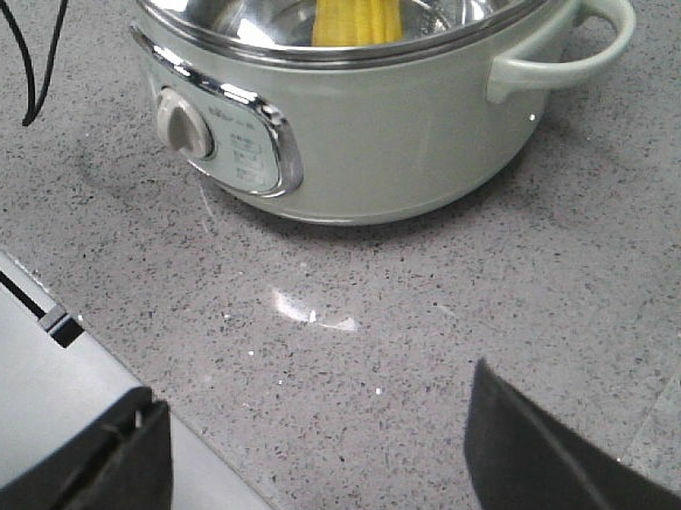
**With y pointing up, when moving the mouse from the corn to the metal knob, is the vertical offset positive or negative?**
negative

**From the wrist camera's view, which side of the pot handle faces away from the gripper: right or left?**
right

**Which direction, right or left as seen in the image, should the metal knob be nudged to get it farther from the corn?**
left

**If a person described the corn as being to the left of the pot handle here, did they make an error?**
no

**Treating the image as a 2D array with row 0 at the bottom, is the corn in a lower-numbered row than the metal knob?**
no

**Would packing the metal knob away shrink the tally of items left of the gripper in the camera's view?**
yes

